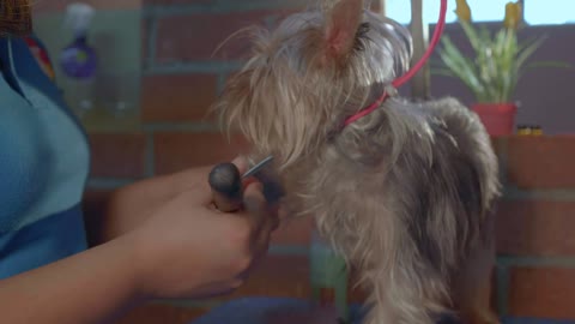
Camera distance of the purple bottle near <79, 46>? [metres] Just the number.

2.77

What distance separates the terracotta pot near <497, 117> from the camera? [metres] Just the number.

2.35

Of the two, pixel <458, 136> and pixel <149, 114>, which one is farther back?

pixel <149, 114>

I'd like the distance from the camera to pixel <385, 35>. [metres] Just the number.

2.10

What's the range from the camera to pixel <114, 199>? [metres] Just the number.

2.68

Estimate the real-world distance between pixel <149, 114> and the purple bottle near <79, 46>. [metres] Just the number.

0.25

